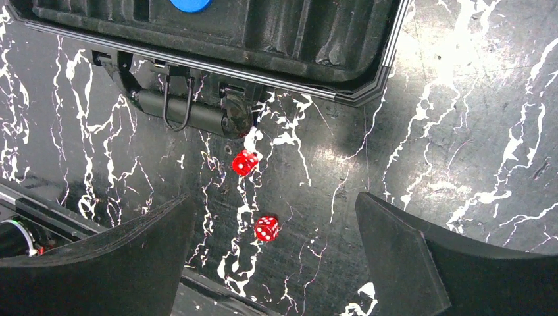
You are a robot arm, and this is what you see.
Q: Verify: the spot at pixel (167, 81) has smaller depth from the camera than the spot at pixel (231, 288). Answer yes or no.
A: yes
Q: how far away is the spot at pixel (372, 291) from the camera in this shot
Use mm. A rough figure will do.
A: 266mm
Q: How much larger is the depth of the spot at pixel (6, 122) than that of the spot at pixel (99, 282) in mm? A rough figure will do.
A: 295mm
